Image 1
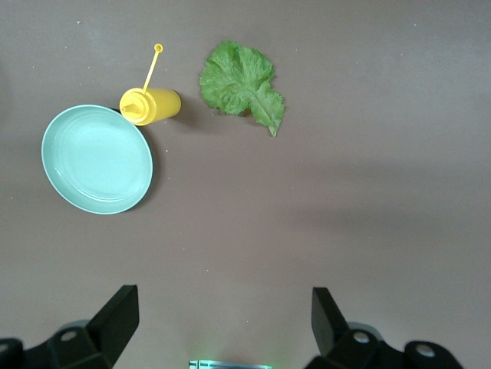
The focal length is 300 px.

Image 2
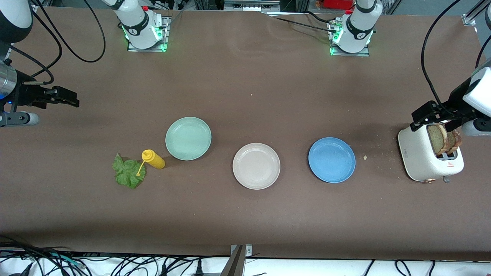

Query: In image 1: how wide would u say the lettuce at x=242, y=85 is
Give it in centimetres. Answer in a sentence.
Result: I'd estimate 14.5 cm.
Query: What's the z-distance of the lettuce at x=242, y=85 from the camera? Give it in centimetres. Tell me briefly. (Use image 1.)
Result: About 49.7 cm.
